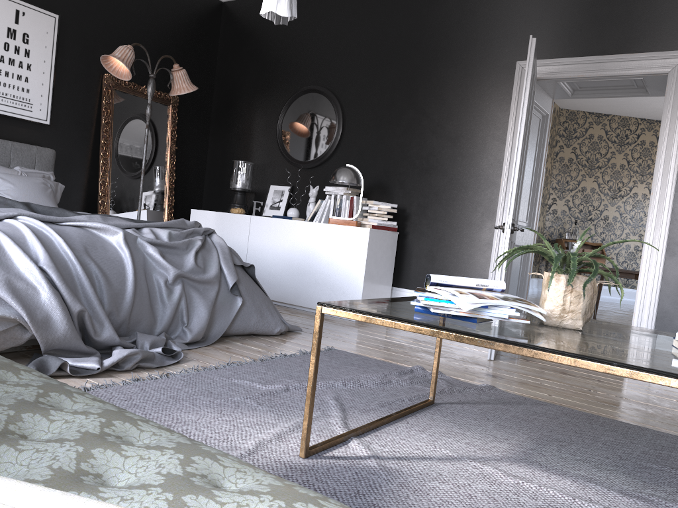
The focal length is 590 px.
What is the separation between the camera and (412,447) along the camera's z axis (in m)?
2.32

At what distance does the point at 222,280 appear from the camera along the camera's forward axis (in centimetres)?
402

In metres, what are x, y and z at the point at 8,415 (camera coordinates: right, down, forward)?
(-0.55, 0.25, 0.97)

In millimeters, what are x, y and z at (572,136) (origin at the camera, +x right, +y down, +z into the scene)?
(4878, -2702, 12269)

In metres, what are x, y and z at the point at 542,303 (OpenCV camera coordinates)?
(0.75, 0.14, 2.15)

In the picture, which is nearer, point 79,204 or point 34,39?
point 34,39

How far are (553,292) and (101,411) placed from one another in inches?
63.1

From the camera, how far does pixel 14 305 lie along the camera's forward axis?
2774 millimetres

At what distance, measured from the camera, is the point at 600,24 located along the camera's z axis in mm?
4924

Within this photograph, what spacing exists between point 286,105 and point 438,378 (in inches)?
167

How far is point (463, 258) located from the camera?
5.56m

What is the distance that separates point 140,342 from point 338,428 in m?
1.41

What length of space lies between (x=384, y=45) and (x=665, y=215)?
319cm

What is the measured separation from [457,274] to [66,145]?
4.12m

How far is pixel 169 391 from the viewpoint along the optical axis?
8.77 ft

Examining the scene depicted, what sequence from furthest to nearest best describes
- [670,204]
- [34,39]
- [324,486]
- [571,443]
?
1. [34,39]
2. [670,204]
3. [571,443]
4. [324,486]

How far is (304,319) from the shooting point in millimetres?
5270

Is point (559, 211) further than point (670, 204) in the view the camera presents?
Yes

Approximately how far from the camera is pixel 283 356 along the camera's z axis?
3.67 metres

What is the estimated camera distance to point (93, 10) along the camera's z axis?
599 cm

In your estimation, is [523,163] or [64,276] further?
[523,163]

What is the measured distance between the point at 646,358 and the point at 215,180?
21.0 ft

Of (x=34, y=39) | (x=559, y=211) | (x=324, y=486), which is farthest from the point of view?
(x=559, y=211)
